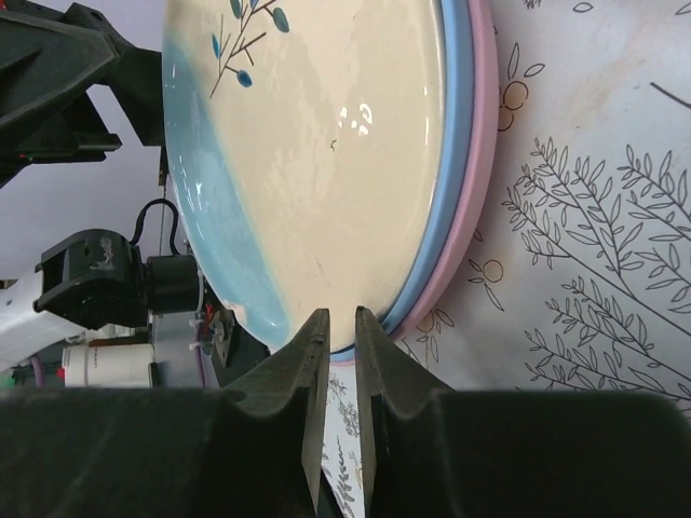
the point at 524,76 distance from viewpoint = 135 millimetres
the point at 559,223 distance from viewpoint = 127 millimetres
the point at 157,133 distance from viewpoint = 283 millimetres
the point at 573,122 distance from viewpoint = 122 millimetres
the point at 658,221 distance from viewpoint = 105 millimetres
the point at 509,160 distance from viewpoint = 141 millimetres
